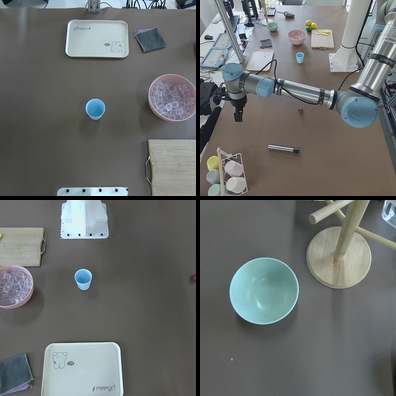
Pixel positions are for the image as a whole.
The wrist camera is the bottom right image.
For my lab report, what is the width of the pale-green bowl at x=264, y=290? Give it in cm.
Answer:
About 13 cm
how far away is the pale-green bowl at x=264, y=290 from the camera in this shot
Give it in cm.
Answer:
About 42 cm
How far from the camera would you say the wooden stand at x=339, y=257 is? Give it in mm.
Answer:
About 410 mm
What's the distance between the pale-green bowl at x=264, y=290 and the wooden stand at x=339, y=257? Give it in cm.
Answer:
About 18 cm
